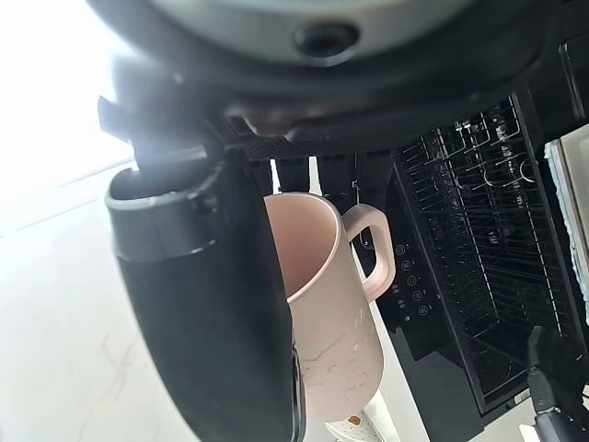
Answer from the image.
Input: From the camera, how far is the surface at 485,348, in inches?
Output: 17.1 in
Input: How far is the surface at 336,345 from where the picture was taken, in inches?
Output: 5.0 in
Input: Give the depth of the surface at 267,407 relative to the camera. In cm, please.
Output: 7.4 cm
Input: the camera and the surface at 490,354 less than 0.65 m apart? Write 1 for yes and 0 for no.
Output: 1
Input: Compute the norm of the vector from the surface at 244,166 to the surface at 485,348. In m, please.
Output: 0.526 m
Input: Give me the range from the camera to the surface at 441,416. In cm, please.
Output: 42.1 cm
